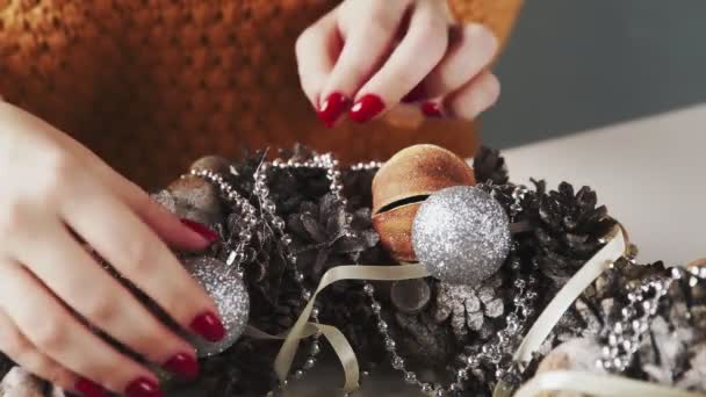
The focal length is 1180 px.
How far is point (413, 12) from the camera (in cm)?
60.6
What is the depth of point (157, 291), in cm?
45.0
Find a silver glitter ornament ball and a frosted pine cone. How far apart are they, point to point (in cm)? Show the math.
Silver glitter ornament ball: pixel (461, 235), depth ≈ 47.5 cm
Frosted pine cone: pixel (468, 305), depth ≈ 48.9 cm
Gap in the image plane ≈ 3.0 cm
Depth gap = 48.9 - 47.5 = 1.4 cm
Straight-line distance = sqrt(gap in the image plane^2 + depth gap^2) = sqrt(3.0^2 + 1.4^2) = 3.3 cm
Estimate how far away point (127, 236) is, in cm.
44.7
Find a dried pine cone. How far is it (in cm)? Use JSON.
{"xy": [569, 230], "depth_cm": 48.9}
